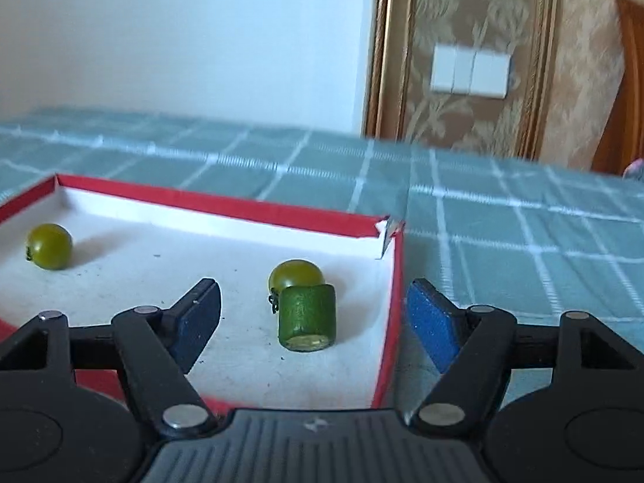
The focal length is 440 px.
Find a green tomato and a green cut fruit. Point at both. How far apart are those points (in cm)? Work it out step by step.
Green tomato: at (48, 243), depth ≈ 26.7 cm
Green cut fruit: at (307, 309), depth ≈ 22.6 cm
Offset across the image ≈ 18.7 cm
Depth offset = 26.7 - 22.6 = 4.1 cm
Straight-line distance = √(offset across the image² + depth offset²) = √(18.7² + 4.1²) = 19.1 cm
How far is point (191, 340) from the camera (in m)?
0.102
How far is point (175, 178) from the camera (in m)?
0.460
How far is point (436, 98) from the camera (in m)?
0.842
